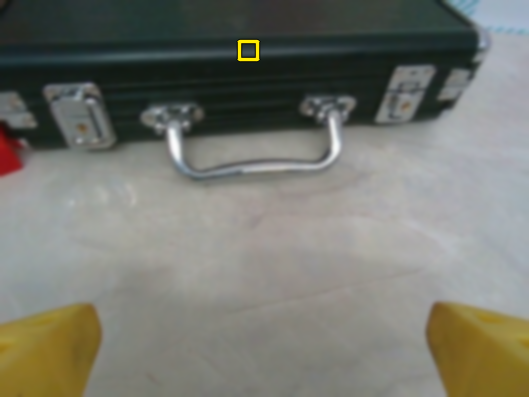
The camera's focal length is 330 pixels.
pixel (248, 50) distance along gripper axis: 12.3 cm
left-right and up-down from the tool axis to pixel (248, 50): left: 0.7 cm, up: 6.8 cm
